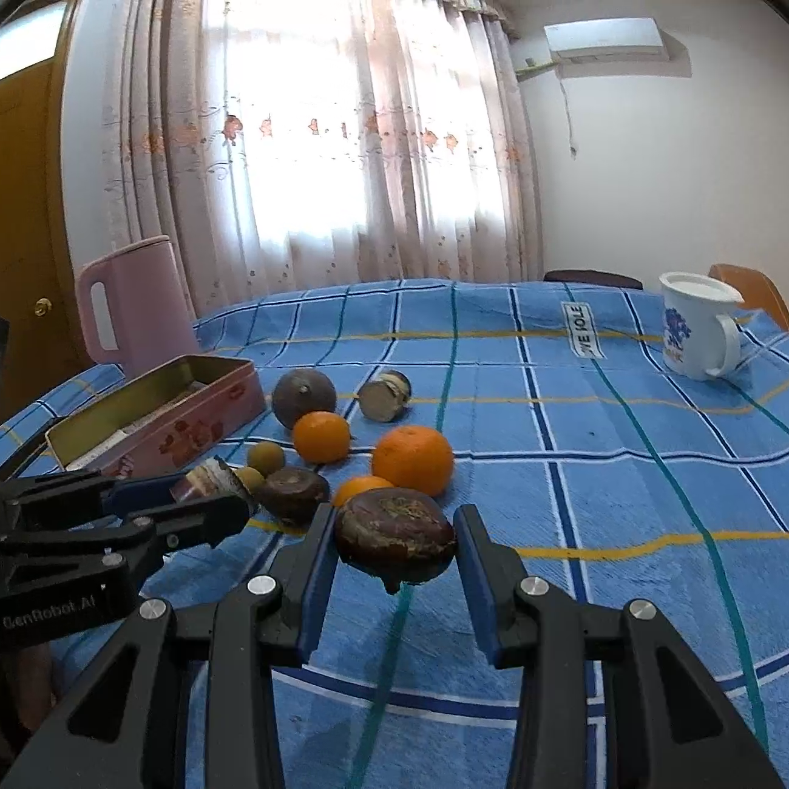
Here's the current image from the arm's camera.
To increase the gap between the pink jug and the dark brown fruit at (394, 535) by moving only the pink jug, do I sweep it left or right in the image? left
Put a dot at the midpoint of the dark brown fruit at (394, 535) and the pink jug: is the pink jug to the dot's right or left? left
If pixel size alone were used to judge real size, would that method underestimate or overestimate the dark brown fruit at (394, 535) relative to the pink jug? overestimate
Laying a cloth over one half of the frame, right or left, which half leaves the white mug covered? right
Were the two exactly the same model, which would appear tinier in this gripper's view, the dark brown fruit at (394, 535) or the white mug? the white mug
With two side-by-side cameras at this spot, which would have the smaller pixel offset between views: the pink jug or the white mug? the pink jug
